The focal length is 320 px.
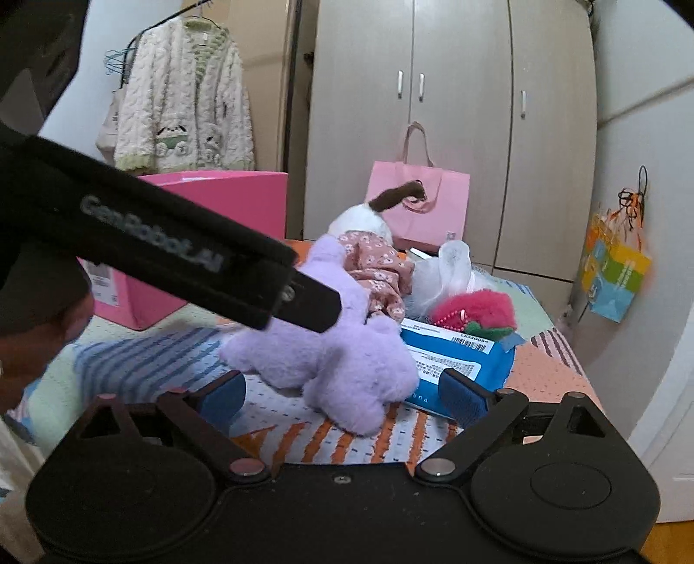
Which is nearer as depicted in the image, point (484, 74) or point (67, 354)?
point (67, 354)

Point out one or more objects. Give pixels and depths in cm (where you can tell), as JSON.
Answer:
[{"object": "pink box", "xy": [217, 204]}, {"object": "blue packet", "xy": [456, 365]}, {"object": "purple plush toy", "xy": [347, 352], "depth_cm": 15.5}]

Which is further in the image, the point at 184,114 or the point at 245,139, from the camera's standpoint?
the point at 245,139

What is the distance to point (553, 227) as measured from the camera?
934mm

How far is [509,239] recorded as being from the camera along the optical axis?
3.261ft

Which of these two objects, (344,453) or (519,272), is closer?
(344,453)

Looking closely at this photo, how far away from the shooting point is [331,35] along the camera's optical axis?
0.87 meters

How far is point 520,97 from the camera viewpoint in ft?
2.62

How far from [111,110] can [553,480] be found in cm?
172.7

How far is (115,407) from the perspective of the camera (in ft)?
0.23

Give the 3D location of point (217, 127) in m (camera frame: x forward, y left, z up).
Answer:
(1.008, 0.456, 0.642)

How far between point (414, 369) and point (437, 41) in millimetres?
1155

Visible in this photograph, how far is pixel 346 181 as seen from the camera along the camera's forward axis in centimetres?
106.1

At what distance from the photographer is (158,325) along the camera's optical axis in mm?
230

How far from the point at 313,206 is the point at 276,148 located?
1.061 ft

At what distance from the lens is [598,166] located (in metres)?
0.81

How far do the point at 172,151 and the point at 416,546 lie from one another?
3.678ft

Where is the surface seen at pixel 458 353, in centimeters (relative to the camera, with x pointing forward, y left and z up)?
(18.6, -7.1, -3.1)
